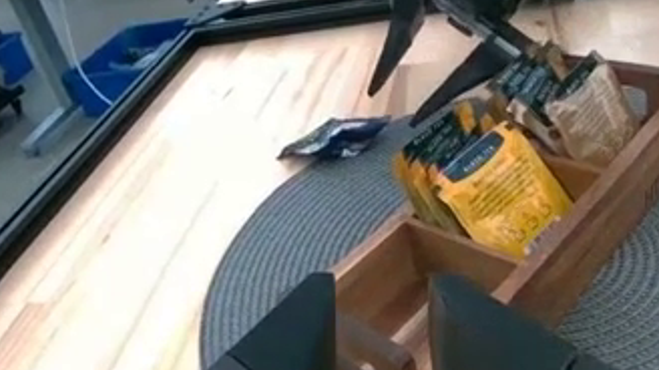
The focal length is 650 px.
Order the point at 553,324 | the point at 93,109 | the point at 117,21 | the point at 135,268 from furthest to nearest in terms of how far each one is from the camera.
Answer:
the point at 117,21 > the point at 93,109 > the point at 135,268 > the point at 553,324

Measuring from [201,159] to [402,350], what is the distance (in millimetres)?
330

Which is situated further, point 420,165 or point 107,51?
point 107,51

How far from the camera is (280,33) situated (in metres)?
0.73

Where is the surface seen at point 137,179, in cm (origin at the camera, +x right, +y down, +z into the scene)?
(-15.6, -0.4, 52.6)

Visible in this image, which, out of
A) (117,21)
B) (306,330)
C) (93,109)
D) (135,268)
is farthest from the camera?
(117,21)

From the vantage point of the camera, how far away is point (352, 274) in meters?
0.30

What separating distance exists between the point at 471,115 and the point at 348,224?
0.12 meters

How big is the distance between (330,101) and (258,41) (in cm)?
20.3

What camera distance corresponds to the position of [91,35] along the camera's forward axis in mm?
3268

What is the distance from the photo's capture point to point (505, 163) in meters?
0.32

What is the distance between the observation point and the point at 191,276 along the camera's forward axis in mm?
406

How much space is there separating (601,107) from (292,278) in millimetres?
195

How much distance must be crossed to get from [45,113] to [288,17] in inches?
101.58

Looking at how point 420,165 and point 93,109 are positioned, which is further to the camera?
point 93,109

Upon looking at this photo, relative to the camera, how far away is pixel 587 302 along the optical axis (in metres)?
0.32

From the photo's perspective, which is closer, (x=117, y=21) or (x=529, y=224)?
(x=529, y=224)

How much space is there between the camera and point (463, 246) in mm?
302

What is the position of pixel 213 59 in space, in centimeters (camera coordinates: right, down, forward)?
(-12.7, -13.8, 71.6)

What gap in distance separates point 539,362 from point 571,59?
343 millimetres

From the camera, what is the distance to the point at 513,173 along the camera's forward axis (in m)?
0.32

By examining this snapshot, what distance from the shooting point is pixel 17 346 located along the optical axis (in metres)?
0.39

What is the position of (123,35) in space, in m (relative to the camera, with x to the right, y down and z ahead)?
(-0.955, -0.693, 3.009)
